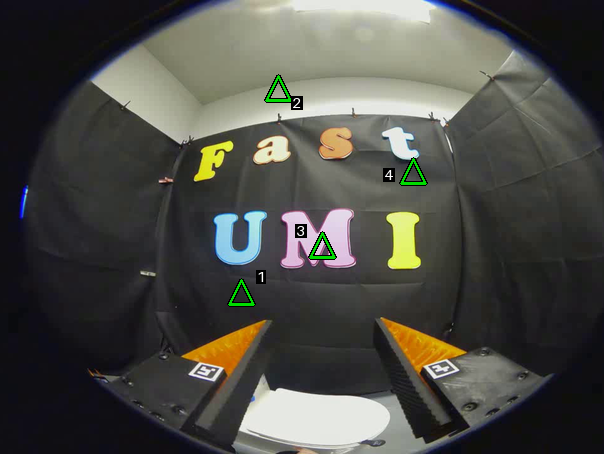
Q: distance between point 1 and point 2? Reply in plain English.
Roughly 2.075m in a straight line.
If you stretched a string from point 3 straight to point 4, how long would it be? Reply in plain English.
I get 0.662m.
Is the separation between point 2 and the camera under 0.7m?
No
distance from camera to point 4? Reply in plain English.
It's about 0.948m away.
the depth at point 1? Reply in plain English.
It's about 0.960m away.
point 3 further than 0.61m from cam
Yes
